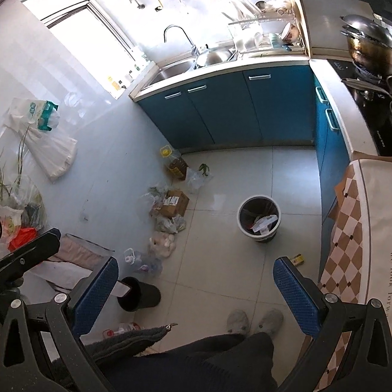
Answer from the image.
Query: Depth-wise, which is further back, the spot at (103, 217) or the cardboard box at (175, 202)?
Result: The cardboard box at (175, 202)
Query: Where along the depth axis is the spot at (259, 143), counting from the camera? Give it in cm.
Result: 140 cm
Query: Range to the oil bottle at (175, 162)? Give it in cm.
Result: 150 cm
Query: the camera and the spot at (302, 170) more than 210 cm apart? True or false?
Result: False
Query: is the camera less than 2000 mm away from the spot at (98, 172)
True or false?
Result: True
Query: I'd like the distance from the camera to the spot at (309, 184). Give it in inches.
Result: 44 in
